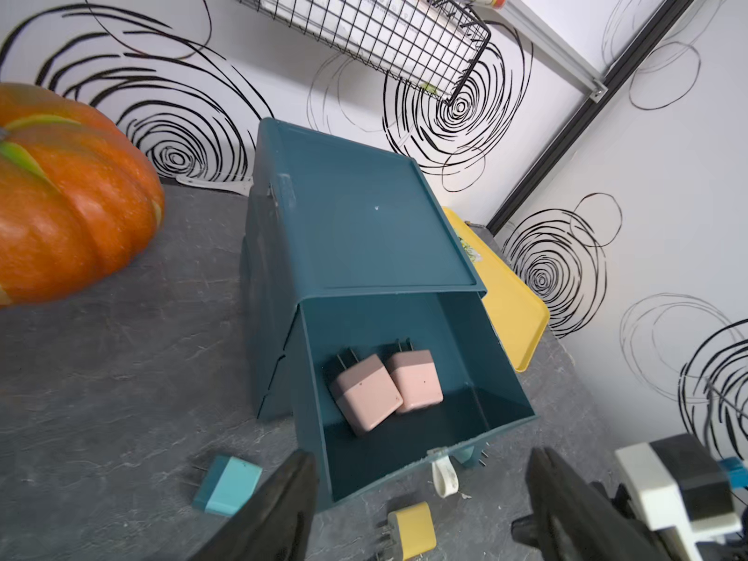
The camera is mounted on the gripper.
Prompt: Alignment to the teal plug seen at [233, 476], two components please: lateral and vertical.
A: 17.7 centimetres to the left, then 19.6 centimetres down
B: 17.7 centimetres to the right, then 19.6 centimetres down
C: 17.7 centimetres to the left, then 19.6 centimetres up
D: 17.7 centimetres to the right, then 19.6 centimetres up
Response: A

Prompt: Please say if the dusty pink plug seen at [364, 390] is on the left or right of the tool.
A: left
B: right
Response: A

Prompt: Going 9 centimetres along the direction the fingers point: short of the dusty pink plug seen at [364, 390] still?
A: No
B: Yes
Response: B

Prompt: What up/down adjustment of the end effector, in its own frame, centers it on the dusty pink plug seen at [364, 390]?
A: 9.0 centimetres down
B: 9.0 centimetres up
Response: A

